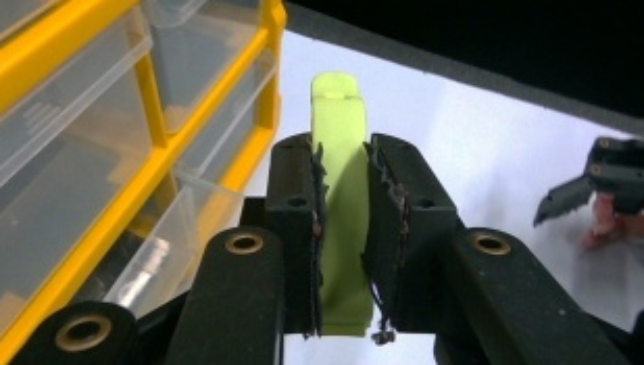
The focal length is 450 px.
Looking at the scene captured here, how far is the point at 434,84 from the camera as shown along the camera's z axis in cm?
47.5

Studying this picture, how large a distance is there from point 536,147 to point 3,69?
1.407ft

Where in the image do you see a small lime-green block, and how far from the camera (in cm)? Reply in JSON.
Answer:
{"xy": [340, 195], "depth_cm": 9.7}

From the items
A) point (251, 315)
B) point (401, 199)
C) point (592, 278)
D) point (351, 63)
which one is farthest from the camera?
point (351, 63)

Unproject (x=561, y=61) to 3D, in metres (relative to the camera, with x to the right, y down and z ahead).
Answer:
(0.396, -0.201, 0.757)

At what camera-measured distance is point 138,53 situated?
6.36 inches

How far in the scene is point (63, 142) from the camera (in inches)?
6.19

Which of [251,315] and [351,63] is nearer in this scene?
[251,315]

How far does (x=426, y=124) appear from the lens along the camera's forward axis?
0.437m

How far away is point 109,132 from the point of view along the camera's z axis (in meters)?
0.181

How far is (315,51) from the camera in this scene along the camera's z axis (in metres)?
0.485

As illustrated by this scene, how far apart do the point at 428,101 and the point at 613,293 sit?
224 millimetres

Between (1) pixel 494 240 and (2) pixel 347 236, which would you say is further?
(2) pixel 347 236

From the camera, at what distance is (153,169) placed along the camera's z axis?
8.59 inches

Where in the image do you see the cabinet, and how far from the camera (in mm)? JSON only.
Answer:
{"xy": [44, 117], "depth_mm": 132}

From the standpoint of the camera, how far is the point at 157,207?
245 millimetres

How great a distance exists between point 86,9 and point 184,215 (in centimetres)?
13.1

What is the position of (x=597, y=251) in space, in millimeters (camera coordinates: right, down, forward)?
(216, 54, 370)

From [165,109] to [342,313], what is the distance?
0.518ft
